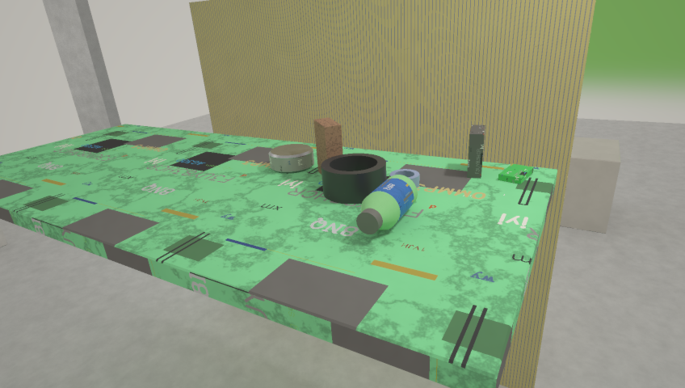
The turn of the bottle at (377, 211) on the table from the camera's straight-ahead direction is 31 deg.
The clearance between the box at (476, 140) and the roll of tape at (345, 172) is 14.0 centimeters.
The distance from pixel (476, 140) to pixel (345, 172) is 22.5 centimeters.
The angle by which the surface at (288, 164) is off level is 90 deg.
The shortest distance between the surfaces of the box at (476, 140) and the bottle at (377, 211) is 15.4 centimeters.
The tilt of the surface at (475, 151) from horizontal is 90 deg.
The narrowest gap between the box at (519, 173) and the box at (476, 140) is 2.6 centimeters.
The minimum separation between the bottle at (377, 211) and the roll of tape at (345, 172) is 2.2 centimeters.
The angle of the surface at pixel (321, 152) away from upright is 0 deg.
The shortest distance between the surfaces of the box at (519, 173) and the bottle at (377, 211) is 17.6 centimeters.
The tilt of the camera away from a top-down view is 67 deg.
